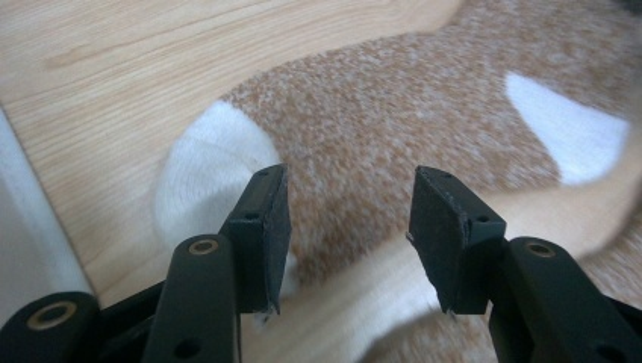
1. What's the z-distance of point (541, 99) from the camera? Roughly is fine. Tell me briefly.
Depth: 0.17 metres.
2. Estimate depth: point (520, 164). Roughly is fine. Tell me briefly.
0.16 metres, roughly.
3. Compute the norm of the vector from point (106, 221) to point (395, 295). Roughly is fine. Tell me briefly.
Around 0.12 metres, point to point.
4. is point (504, 198) nearer to camera compared to point (106, 221)
No.
5. How far back from the lens is point (129, 158)? Roughly is fine. Tell me briefly.
Estimated at 0.14 metres.
6. what is distance of point (395, 295) to the camera
Roughly is fine. Tell me briefly.
That's 0.14 metres.
7. please estimate depth for point (592, 206)
Roughly is fine. Tell me briefly.
Close to 0.16 metres.
